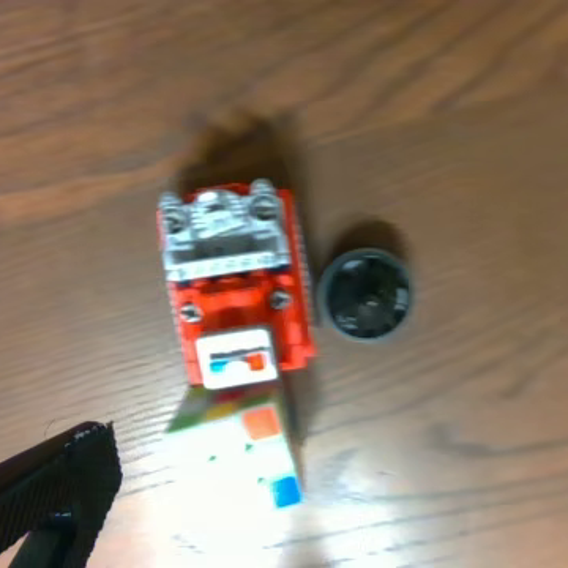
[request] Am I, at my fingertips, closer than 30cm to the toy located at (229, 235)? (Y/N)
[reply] Y
